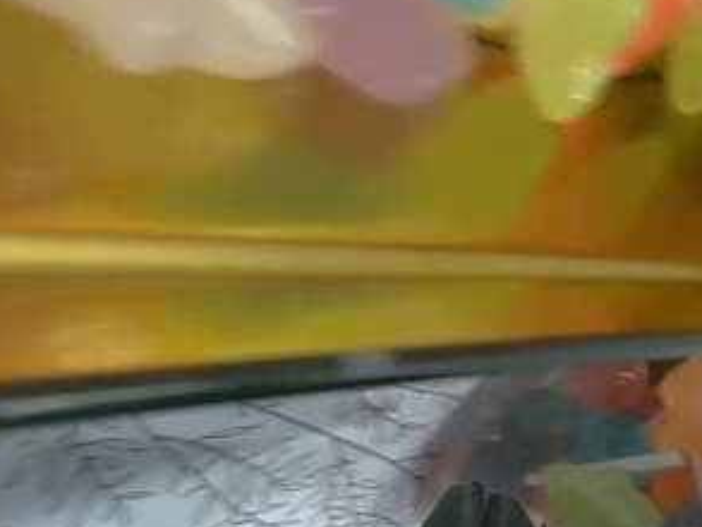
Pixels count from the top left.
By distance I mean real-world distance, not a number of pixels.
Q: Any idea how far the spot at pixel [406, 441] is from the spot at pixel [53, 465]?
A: 64 millimeters
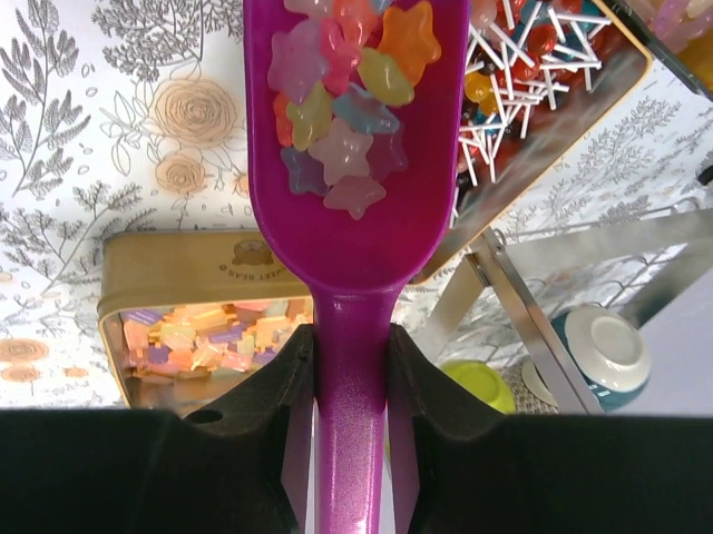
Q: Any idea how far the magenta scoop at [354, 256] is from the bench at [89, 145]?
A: 178 millimeters
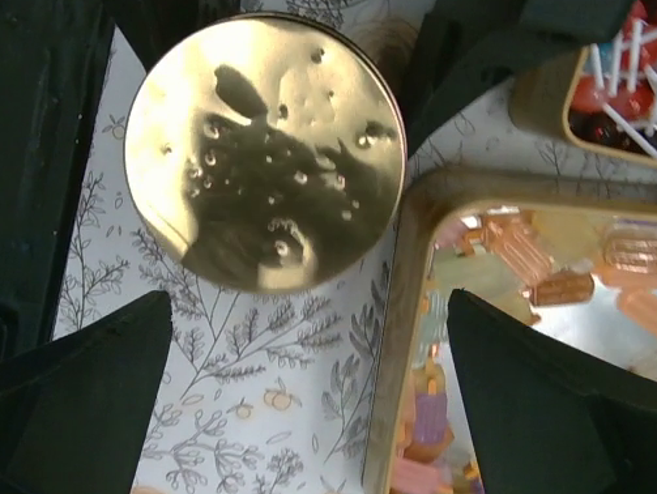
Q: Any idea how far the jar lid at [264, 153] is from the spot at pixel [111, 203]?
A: 108 millimeters
